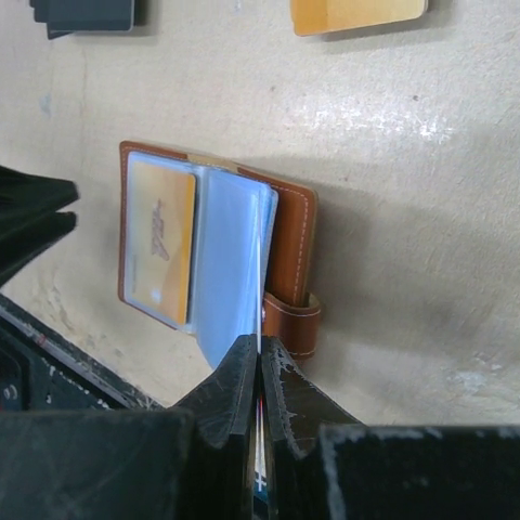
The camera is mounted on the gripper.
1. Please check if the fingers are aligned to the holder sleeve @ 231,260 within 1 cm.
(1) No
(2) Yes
1
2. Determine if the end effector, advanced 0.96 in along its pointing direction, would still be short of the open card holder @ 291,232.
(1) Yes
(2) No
1
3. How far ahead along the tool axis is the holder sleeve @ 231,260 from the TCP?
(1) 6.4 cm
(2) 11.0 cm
1
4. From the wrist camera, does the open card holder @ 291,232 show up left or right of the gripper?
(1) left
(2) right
2
